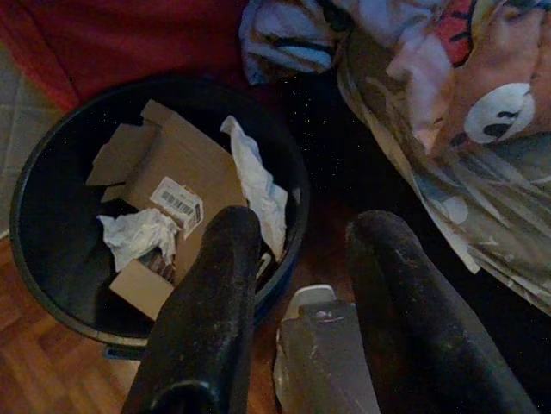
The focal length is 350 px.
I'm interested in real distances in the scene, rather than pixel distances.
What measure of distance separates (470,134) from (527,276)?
0.619 ft

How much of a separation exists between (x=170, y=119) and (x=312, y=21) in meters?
0.19

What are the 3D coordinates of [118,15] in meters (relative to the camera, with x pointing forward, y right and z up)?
(0.287, -0.134, 0.164)

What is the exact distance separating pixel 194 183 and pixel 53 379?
373 millimetres

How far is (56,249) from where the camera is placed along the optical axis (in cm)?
35.2

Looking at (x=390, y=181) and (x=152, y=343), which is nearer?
(x=152, y=343)

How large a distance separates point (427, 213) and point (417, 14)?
215mm

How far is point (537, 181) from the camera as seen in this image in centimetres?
28.1

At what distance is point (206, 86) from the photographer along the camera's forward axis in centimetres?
37.8

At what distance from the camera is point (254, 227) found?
9.6cm

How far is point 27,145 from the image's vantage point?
0.47 meters

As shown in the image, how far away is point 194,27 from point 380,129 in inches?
8.93

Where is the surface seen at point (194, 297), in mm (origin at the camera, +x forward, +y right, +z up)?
(64, -15, -16)

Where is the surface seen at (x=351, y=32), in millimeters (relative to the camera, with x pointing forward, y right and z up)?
(373, 80, 194)

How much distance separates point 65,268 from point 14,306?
290mm

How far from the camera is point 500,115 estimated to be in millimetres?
229

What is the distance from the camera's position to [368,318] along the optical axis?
0.08m

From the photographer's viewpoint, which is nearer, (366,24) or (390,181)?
(366,24)

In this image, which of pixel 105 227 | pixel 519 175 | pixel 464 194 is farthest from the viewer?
pixel 105 227

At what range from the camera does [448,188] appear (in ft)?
1.16

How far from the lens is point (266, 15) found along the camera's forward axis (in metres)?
0.36

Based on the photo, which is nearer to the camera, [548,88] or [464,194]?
[548,88]

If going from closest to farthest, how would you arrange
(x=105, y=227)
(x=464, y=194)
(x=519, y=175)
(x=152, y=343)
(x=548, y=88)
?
(x=152, y=343) → (x=548, y=88) → (x=519, y=175) → (x=464, y=194) → (x=105, y=227)
